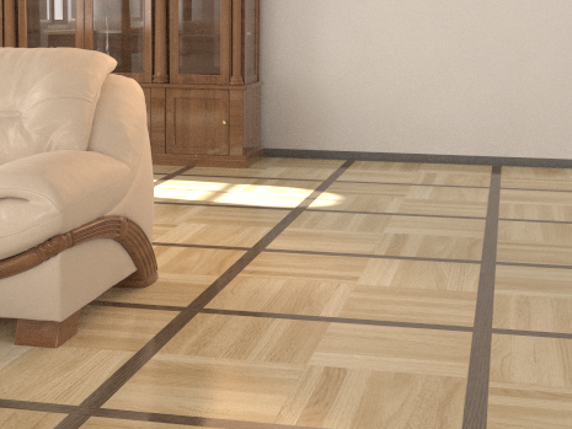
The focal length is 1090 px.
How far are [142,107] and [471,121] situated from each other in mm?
3832

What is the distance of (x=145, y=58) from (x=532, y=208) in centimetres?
285

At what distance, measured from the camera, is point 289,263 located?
4.56 m

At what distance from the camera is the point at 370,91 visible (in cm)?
759

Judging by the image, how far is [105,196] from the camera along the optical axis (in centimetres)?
365

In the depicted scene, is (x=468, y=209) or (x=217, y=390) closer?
(x=217, y=390)

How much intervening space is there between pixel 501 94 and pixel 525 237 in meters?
2.49

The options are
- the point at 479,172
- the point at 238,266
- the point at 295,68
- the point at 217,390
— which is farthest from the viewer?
the point at 295,68

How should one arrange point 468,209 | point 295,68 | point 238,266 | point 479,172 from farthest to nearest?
1. point 295,68
2. point 479,172
3. point 468,209
4. point 238,266

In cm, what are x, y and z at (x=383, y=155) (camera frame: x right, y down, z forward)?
(68, -42, 765)

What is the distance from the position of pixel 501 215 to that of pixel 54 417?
132 inches

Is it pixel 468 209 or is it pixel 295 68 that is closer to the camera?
pixel 468 209

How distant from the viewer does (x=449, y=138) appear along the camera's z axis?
7.54 m

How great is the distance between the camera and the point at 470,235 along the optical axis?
5.17 metres

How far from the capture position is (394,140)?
7621mm

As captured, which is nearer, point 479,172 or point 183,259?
point 183,259

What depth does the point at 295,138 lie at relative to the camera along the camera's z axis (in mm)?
7758

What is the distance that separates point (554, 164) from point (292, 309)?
403 centimetres

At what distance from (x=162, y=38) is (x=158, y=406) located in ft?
15.2

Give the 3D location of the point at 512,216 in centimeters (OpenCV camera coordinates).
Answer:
(116, 1, 565)

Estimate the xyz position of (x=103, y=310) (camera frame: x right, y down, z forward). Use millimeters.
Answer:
(-637, 334, 3831)

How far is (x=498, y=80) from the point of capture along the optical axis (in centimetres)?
741

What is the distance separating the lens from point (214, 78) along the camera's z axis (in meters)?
7.22
